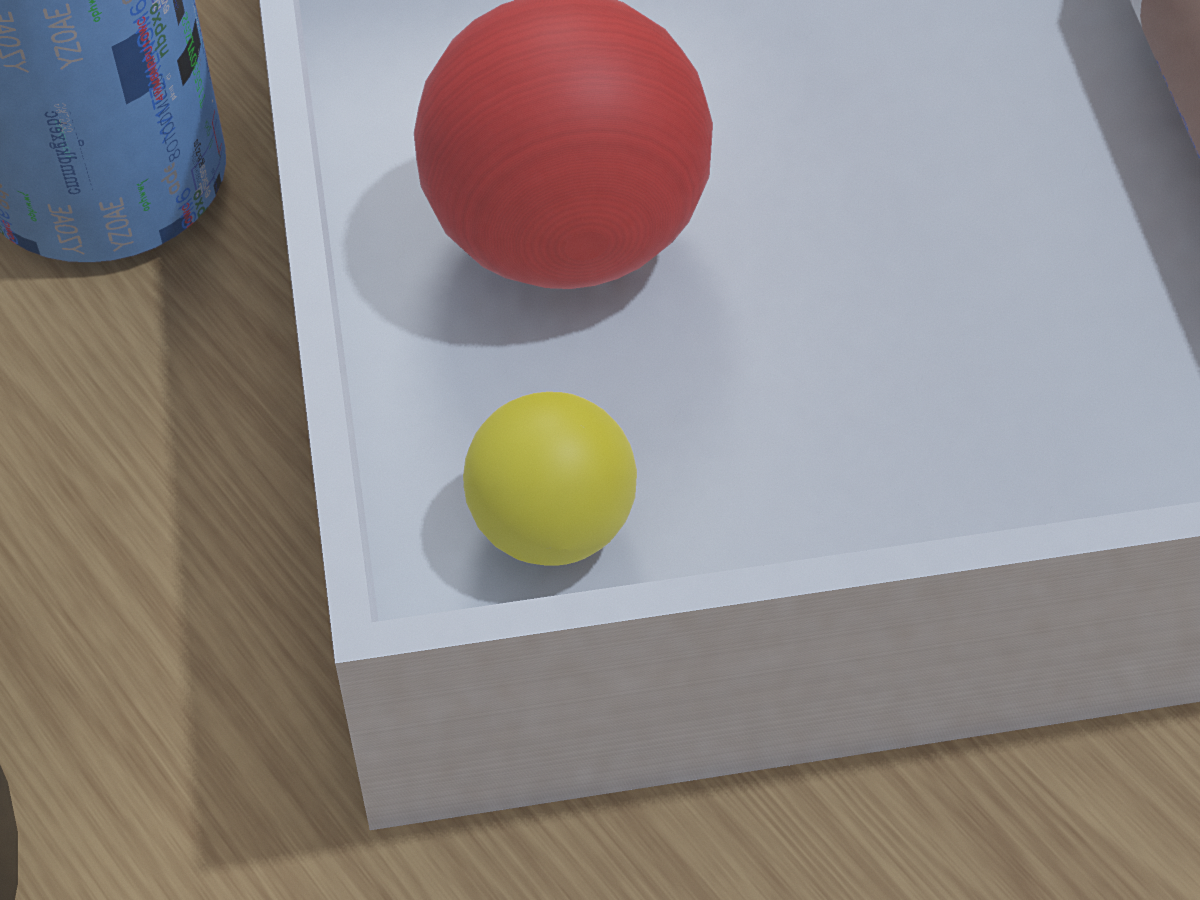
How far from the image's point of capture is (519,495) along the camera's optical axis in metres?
0.470

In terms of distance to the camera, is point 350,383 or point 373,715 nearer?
point 373,715

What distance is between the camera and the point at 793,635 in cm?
42.4

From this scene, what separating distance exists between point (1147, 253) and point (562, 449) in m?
0.178

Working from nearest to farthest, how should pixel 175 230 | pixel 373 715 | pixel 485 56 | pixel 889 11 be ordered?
pixel 373 715 → pixel 485 56 → pixel 175 230 → pixel 889 11

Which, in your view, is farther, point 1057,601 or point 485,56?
point 485,56

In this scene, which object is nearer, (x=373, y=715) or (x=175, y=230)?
(x=373, y=715)

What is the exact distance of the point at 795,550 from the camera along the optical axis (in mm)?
501

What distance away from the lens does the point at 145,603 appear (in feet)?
1.627

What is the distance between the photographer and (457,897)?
17.92 inches

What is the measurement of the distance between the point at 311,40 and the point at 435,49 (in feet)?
0.114

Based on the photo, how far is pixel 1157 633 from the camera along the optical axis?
17.73 inches

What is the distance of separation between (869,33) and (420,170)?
152mm

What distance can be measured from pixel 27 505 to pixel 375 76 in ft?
0.519

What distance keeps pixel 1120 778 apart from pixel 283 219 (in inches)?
10.07

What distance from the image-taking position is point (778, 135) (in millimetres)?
576

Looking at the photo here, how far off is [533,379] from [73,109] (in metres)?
0.127

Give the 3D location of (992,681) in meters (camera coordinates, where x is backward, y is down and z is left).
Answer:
(-0.456, 0.049, -0.084)

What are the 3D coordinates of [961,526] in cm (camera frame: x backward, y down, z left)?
(-50.5, 1.8, -8.6)

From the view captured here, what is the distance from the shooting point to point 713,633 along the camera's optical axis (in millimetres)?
417

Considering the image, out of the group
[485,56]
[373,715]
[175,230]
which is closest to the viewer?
[373,715]

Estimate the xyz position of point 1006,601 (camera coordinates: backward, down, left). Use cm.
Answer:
(-42.7, 3.0, -8.1)

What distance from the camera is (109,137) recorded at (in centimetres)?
51.2
